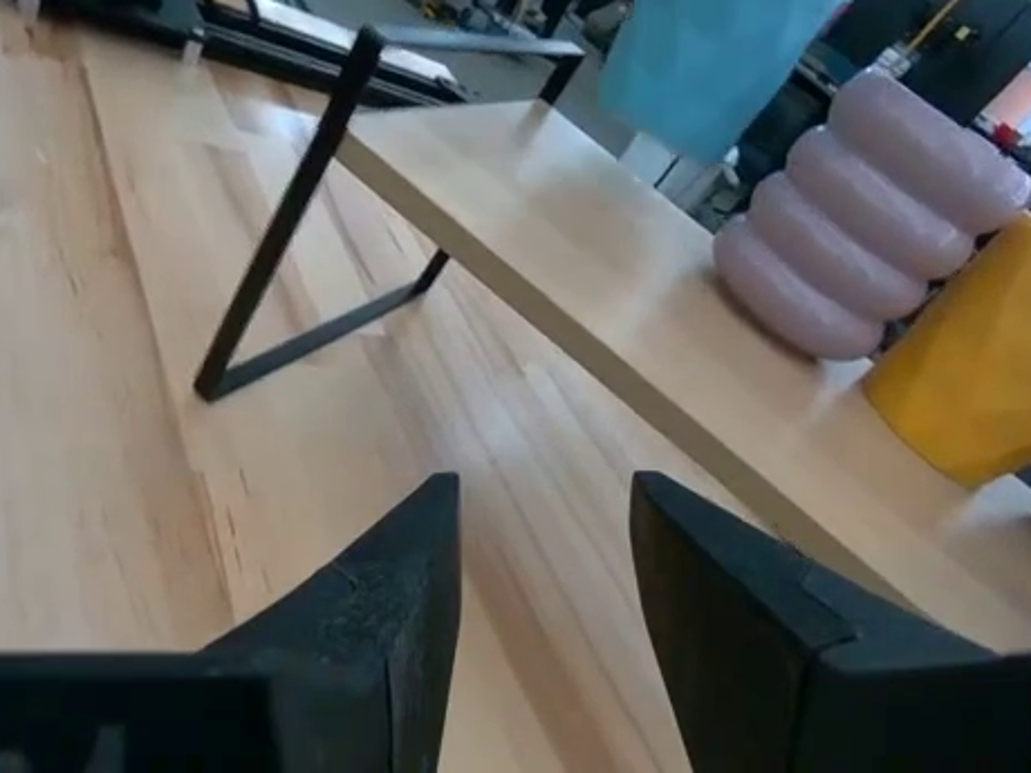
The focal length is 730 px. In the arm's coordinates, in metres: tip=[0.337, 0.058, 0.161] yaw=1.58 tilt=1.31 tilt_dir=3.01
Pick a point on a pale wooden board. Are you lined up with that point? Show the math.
Pale wooden board: pixel (498, 178)
Going straight down, the gripper lands: below the image
Error right in the image ≈ 0.012 m
Error up in the image ≈ 0.207 m
Image right, in the arm's axes = (cos(yaw), sin(yaw)) = (cos(1.58), sin(1.58)) = (-0.009, 1.000)
Image up, in the arm's axes = (-sin(yaw), cos(yaw)) = (-1.000, -0.009)
Move = error right * image right + error up * image up = 0.012 * (-0.009, 1.000) + 0.207 * (-1.000, -0.009) = (-0.207, 0.010) m
New position = tip + move = (0.337, 0.058) + (-0.207, 0.010) = (0.130, 0.068) m
Distance to move = sqrt((-0.207)^2 + 0.010^2) = 0.207 m
Lined up (within 0.02 m)? 0.207 >= 0.02, so no
